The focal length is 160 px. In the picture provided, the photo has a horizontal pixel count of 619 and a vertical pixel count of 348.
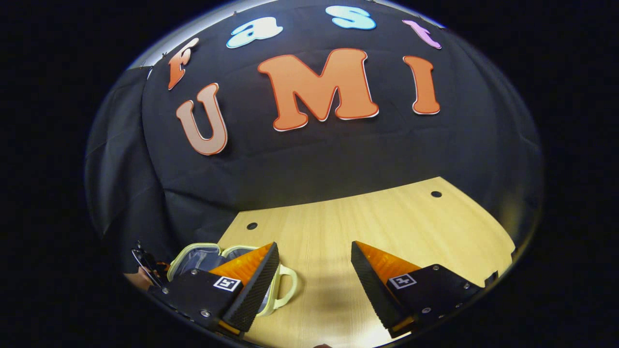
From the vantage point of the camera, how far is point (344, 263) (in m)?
0.380

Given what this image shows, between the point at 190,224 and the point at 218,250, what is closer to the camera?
the point at 218,250

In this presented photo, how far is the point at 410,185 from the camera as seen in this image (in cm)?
65.2

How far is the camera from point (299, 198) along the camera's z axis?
2.259 ft

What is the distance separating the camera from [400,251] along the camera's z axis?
0.358 meters

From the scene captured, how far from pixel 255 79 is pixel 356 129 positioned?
1.277 ft

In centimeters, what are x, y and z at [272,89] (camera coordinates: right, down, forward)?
(-12.0, -32.3, 40.5)

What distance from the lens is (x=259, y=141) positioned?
51.1 centimetres

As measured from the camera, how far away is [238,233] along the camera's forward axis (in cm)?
59.3

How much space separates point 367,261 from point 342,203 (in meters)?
0.571

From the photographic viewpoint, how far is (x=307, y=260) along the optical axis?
418 millimetres

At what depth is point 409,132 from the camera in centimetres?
47.1

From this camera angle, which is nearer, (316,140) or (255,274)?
(255,274)

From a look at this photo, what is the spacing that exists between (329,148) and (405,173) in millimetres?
371

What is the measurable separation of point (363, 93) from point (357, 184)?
1.339ft

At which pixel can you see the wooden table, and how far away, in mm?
(396,232), 436 mm

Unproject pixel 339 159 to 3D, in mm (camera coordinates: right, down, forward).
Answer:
(105, -83, 556)

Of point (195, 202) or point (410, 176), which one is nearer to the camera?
point (410, 176)
